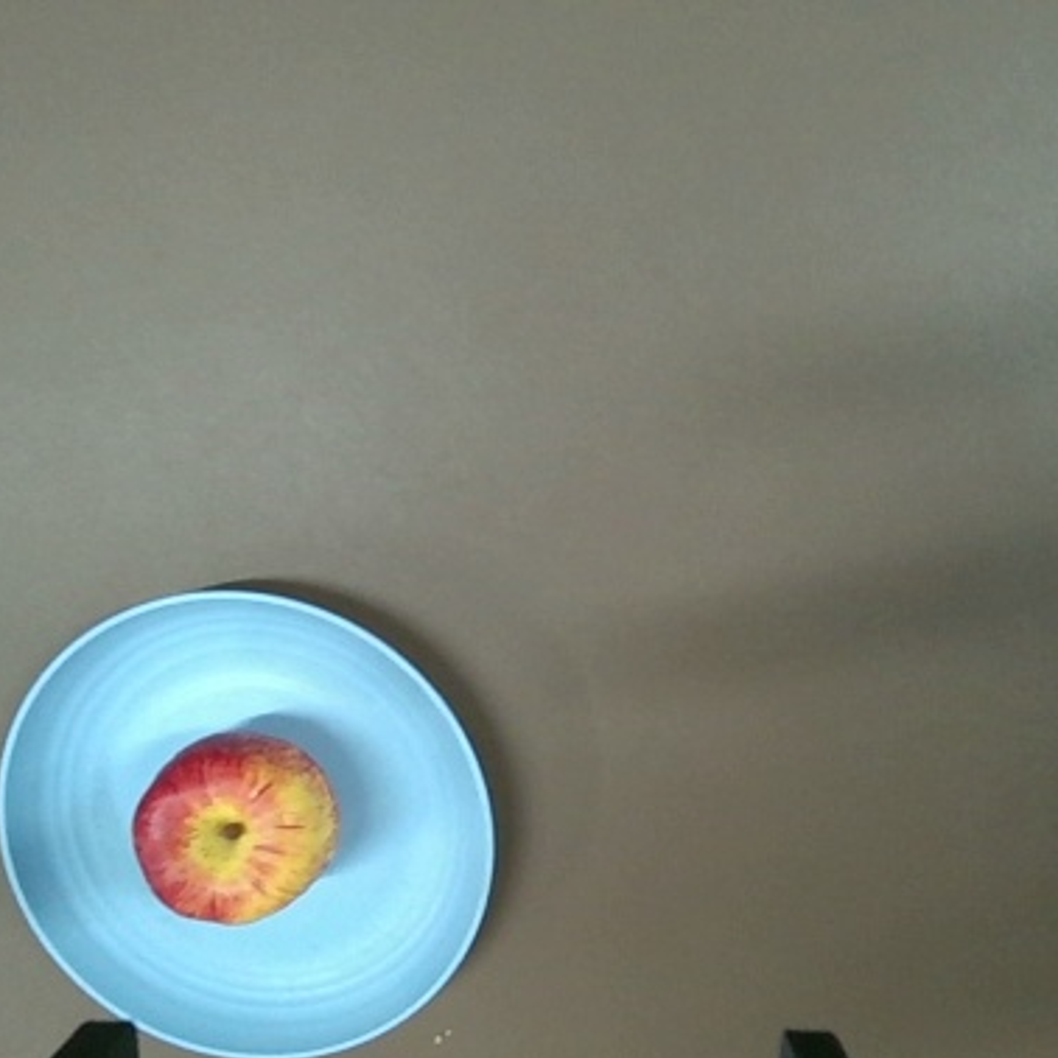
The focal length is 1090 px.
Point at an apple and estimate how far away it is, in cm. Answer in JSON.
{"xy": [236, 824], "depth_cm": 39.0}
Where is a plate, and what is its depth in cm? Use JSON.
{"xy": [306, 981], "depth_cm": 45.8}
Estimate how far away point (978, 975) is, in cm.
45.2
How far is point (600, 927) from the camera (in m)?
0.46
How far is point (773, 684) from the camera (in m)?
0.43
